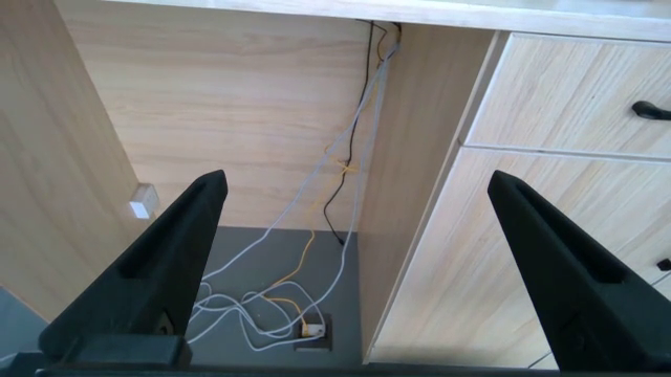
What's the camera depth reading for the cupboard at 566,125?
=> 39.2 centimeters.
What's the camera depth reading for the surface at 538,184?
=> 46.0 centimeters.
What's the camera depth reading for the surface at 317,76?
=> 88.1 centimeters.
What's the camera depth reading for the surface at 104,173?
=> 97.8 centimeters.
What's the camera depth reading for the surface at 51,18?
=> 78.0 centimeters.
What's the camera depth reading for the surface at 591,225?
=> 51.5 centimeters.
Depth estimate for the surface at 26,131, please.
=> 73.9 centimeters.
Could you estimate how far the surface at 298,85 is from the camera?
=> 90.0 centimeters.
